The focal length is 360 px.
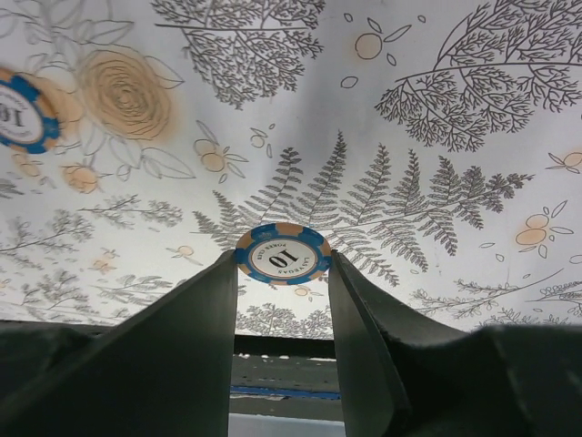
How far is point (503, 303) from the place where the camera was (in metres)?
0.21

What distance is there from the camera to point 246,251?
0.14m

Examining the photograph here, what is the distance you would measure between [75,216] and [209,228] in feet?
0.25

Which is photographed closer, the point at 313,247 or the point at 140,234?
the point at 313,247

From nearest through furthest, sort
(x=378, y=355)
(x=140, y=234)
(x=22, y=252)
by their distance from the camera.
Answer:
1. (x=378, y=355)
2. (x=140, y=234)
3. (x=22, y=252)

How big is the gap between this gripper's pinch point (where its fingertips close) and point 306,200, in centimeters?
3.6

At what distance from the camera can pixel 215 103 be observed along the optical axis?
144 millimetres

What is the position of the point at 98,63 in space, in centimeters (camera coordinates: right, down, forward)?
(-7.5, -6.1, 13.8)

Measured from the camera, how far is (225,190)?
0.568 feet

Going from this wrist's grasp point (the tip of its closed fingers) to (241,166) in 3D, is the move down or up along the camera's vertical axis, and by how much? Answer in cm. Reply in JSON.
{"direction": "up", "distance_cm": 4.2}

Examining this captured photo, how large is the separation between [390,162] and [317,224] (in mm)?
48

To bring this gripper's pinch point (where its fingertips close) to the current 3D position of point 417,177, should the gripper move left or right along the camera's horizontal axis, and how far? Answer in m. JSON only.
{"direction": "right", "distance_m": 0.058}

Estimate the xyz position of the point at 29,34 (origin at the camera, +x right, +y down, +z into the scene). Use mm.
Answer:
(-98, -70, 133)

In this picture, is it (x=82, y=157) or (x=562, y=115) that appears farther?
(x=82, y=157)

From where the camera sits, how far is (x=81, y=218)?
198 mm

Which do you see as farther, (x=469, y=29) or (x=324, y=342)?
(x=324, y=342)

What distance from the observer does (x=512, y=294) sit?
19.9 centimetres

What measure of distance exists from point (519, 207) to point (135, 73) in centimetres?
17.4

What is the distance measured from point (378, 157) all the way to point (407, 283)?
0.285 feet

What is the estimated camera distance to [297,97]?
13.8 centimetres

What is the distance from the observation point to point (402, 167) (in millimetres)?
153

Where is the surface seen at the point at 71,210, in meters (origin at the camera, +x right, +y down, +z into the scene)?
(-0.120, -0.005, 0.195)

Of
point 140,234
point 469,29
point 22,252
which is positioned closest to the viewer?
point 469,29

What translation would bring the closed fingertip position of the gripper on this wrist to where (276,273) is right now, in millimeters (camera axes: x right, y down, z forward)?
(-3, 5, 3)

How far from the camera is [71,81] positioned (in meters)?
0.14

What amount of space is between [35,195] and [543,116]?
0.24m

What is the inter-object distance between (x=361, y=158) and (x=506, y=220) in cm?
7.7
